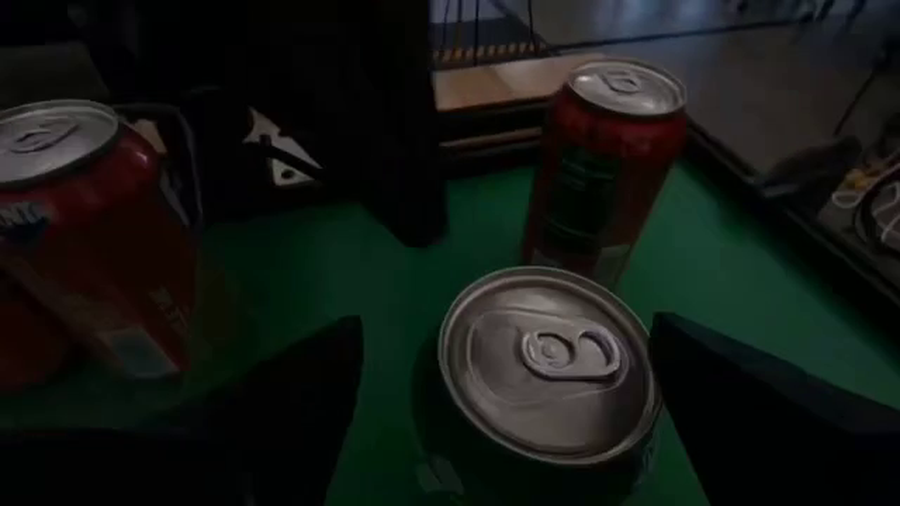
### What left-right shift would put the TCP in line with the red can located at (35, 345)? I need it in cm. No need to be exact. Tell me briefly.
Best guess: 21 centimetres to the left.

### How far ahead, along the approach direction, is the red can located at (35, 345) from the gripper fingers? I need it in cm. No need to be exact. Tell me briefly.
The red can located at (35, 345): 9 centimetres.

### side-to-side offset of the green can located at (536, 392) from fingertips
I need it in cm. No need to be exact. Tell me briefly.
Roughly 1 centimetre to the right.

### Compute the depth of the green can located at (536, 392) in camera coordinates. I need it in cm. No need to be exact. Tell me briefly.
Somewhere near 11 centimetres.

### As the gripper's camera sees it, which way, up or down, to aim at the green can located at (536, 392)? Tell me briefly.
Down in the wrist-cam view.

